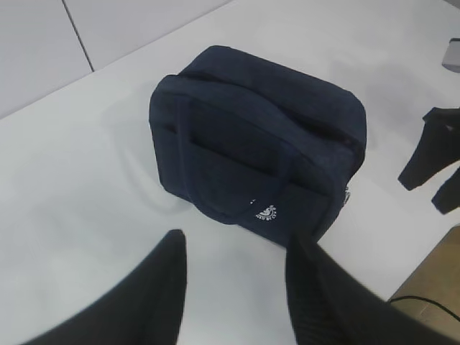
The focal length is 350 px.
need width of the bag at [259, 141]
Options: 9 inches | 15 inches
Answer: 9 inches
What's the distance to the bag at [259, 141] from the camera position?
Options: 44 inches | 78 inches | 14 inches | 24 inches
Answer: 14 inches
